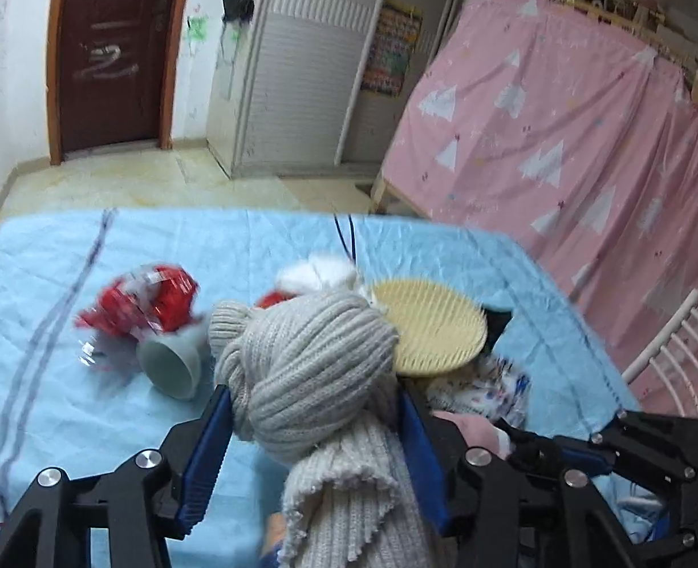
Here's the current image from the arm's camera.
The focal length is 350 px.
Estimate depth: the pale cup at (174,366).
About 14.6 centimetres from the camera.
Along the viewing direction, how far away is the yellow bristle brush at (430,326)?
It's roughly 17.8 centimetres from the lens.
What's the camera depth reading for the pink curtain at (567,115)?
It's roughly 114.4 centimetres from the lens.
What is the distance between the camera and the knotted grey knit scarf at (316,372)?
The depth is 9.7 centimetres.
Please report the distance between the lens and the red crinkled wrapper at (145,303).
15.8 centimetres or so.
